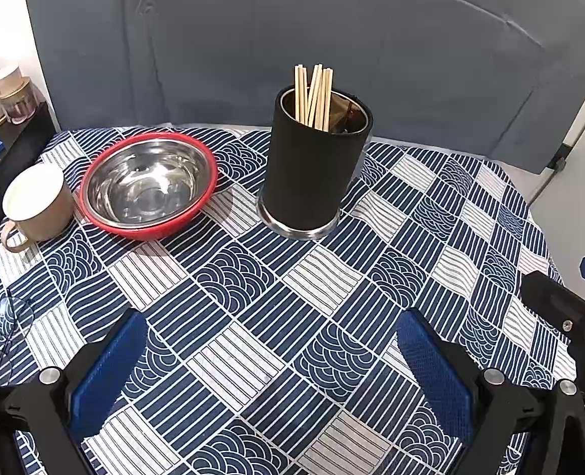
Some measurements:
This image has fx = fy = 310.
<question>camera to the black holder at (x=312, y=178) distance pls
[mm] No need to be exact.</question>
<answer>330</answer>
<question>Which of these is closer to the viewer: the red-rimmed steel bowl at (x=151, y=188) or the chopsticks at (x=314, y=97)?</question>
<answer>chopsticks</answer>
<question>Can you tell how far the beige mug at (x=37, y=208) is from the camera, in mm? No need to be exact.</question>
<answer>280</answer>
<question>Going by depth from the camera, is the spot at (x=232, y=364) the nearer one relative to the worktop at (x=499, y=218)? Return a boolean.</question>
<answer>True</answer>
